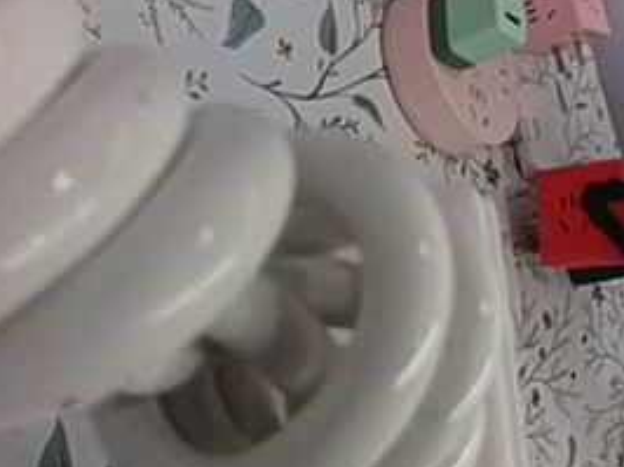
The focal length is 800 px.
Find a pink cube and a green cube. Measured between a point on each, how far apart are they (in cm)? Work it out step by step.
Pink cube: pixel (566, 8), depth ≈ 53.0 cm
Green cube: pixel (477, 17), depth ≈ 38.6 cm
Gap in the image plane ≈ 9.3 cm
Depth gap = 53.0 − 38.6 = 14.4 cm
Distance = √(gap in the image plane² + depth gap²) = √(9.3² + 14.4²) = 17.1 cm
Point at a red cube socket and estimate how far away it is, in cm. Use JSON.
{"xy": [575, 242], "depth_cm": 47.4}
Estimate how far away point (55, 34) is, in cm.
4.8
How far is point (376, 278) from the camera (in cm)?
6.3
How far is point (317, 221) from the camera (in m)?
0.065
